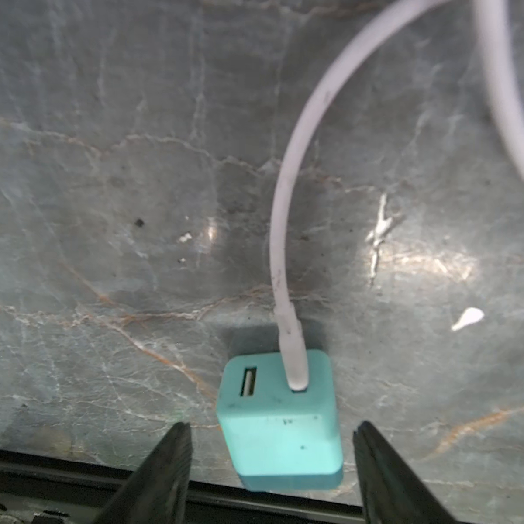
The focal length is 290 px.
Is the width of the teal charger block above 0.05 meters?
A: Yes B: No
B
